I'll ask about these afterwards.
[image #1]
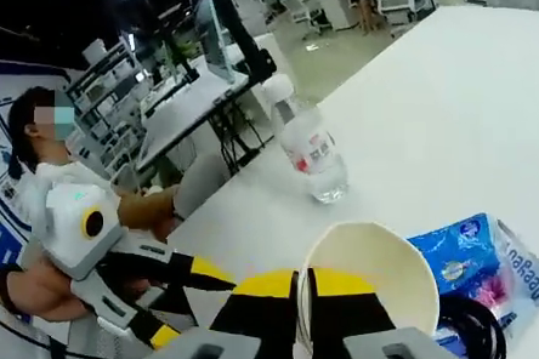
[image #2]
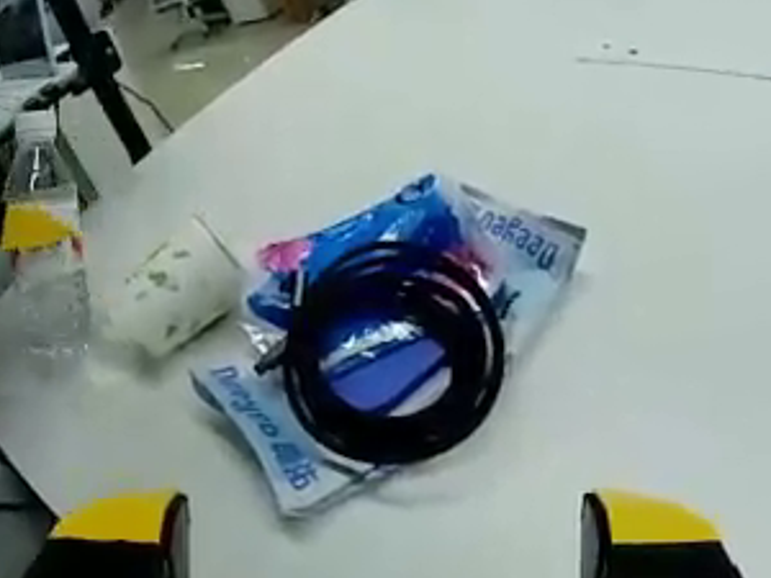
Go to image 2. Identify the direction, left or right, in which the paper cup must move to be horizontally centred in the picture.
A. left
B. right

B.

